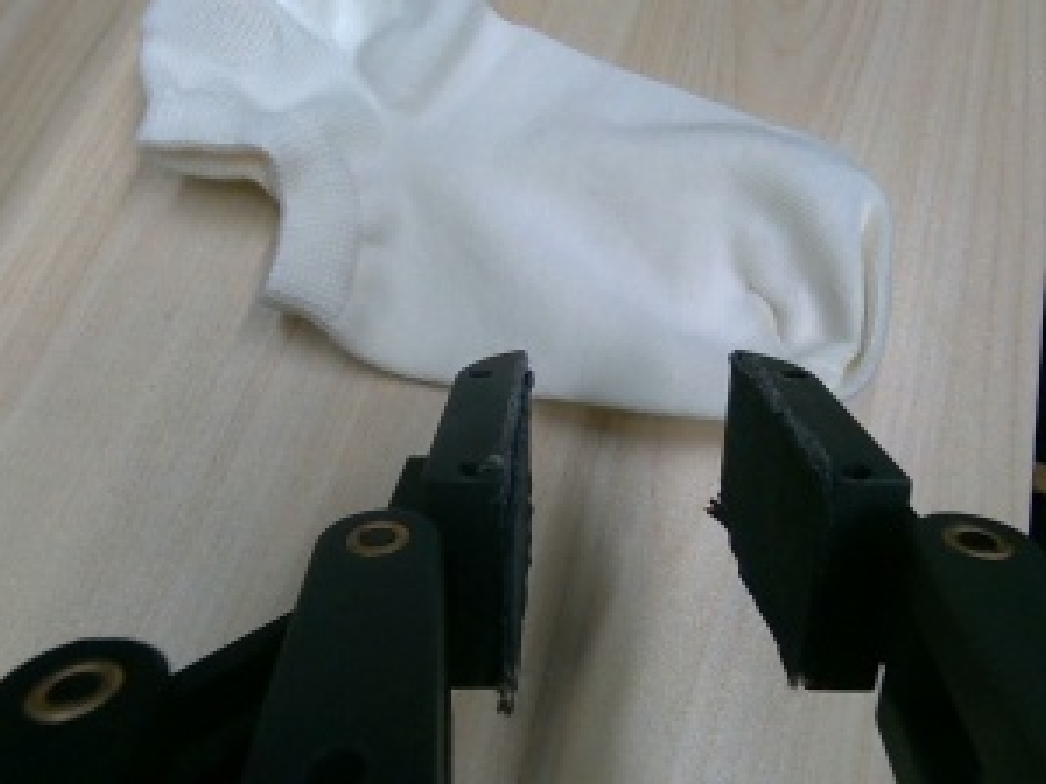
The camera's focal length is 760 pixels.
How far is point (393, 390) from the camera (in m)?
0.142
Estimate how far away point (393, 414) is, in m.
0.141
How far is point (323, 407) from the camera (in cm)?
13.9
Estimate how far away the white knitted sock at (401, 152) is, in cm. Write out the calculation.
Physical size ≈ 15.1 cm
Endpoints: (144, 19), (855, 388)
Apparent size = √((855 − 144)² + (388 − 19)²) = 801 px
Distance from the camera = focal length × physical size / apparent size = 760 × 15.1 / 801 = 14.3 cm
